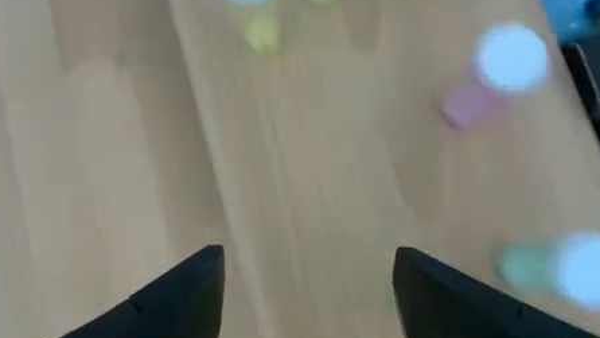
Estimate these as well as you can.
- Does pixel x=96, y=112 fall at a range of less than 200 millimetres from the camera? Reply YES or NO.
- NO.
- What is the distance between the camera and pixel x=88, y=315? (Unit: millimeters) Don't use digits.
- Two hundred sixty-six millimetres.
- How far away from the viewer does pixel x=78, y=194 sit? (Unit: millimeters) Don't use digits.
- Two hundred eighty-one millimetres.
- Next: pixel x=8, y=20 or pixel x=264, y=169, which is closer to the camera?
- Pixel x=264, y=169.
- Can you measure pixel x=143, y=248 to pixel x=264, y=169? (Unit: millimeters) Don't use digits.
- One hundred four millimetres.
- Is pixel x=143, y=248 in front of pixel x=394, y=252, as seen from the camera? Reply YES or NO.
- NO.
